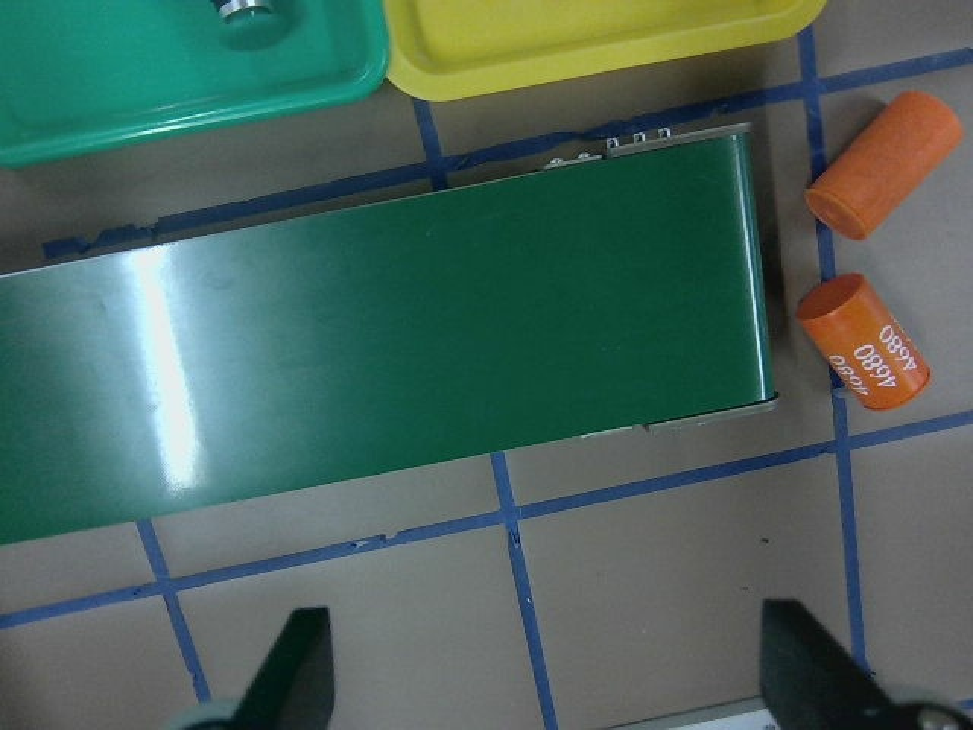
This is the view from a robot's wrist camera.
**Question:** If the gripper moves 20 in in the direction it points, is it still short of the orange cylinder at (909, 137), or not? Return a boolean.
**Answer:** false

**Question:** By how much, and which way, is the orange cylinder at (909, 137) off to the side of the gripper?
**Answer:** right 23.0 cm

